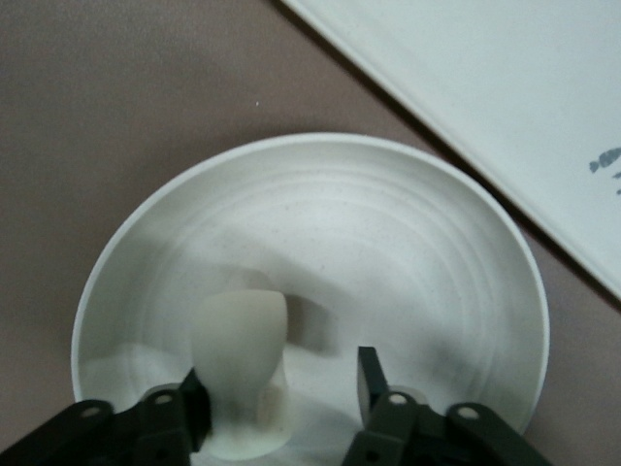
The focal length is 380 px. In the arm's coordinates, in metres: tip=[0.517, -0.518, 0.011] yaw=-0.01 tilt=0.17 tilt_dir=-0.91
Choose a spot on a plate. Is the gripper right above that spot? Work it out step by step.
Plate: pixel (391, 254)
Where the gripper would land: (289, 379)
Error right in the picture ≈ 0.046 m
Error up in the picture ≈ 0.051 m
Picture right, in the arm's axes = (cos(yaw), sin(yaw)) = (cos(-0.01), sin(-0.01)) = (1.000, -0.010)
Picture up, in the arm's axes = (-sin(yaw), cos(yaw)) = (0.010, 1.000)
Move = error right * picture right + error up * picture up = 0.046 * (1.000, -0.010) + 0.051 * (0.010, 1.000) = (0.047, 0.051) m
Goal = tip + move = (0.517, -0.518) + (0.047, 0.051) = (0.564, -0.467) m
Length of the move = sqrt(0.047^2 + 0.051^2) = 0.069 m
Lined up (within 0.02 m)? 0.069 >= 0.02, so no
